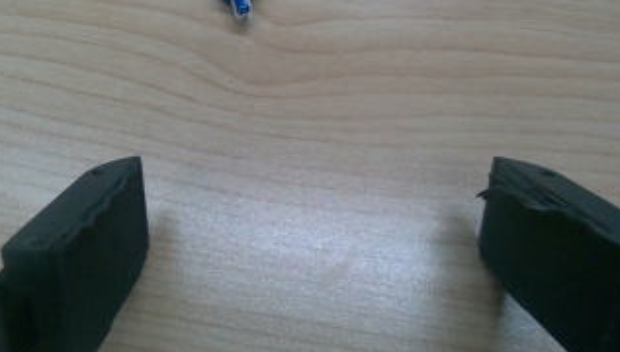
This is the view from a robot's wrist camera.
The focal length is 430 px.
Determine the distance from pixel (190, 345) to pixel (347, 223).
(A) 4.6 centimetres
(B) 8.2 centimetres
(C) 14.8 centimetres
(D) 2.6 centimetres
A
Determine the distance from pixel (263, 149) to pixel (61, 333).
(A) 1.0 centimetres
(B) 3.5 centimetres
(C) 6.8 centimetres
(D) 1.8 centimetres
C
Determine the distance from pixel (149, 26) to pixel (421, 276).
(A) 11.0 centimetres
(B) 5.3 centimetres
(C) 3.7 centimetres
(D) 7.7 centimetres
A
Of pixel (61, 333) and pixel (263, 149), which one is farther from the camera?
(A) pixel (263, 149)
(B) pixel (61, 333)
A
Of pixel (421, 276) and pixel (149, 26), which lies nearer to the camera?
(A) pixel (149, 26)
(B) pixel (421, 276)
B
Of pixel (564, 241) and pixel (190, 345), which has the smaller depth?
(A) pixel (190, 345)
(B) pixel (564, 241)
B
